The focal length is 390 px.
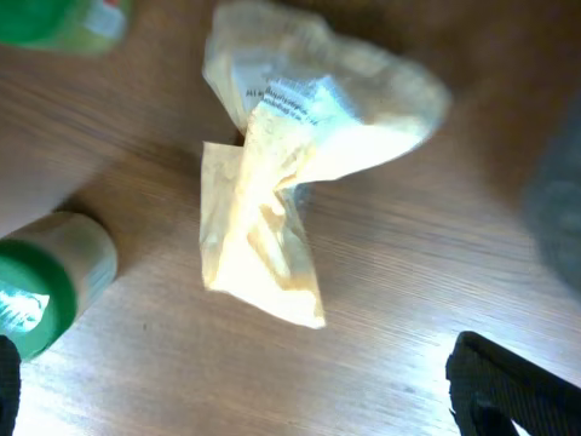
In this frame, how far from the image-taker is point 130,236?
0.275m

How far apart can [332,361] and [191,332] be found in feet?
0.361

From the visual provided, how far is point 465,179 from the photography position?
262 mm

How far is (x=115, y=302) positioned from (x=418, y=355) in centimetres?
23.2

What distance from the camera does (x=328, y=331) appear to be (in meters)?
0.295

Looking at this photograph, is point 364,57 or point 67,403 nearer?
point 364,57

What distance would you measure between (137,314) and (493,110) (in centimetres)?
28.2

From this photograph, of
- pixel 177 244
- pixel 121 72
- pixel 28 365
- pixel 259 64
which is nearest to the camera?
pixel 259 64

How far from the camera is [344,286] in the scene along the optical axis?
11.20 inches

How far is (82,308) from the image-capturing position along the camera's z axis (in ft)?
0.751

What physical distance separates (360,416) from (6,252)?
277 mm

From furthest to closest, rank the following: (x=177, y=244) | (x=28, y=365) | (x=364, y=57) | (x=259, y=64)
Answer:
(x=28, y=365), (x=177, y=244), (x=364, y=57), (x=259, y=64)

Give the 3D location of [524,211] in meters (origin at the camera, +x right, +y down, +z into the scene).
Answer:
(0.152, -0.004, 0.267)

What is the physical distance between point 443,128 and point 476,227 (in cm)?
7.0

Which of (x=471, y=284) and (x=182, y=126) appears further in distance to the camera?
(x=471, y=284)

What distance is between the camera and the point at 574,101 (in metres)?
0.247

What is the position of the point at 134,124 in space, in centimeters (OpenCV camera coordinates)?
(-10.3, -6.2, 25.2)

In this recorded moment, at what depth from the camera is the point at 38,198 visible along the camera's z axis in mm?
267

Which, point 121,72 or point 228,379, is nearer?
point 121,72

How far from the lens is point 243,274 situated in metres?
0.218

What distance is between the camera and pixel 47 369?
0.311 metres

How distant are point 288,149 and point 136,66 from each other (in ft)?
0.409

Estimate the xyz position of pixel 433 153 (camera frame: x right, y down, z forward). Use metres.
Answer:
(0.090, -0.041, 0.257)
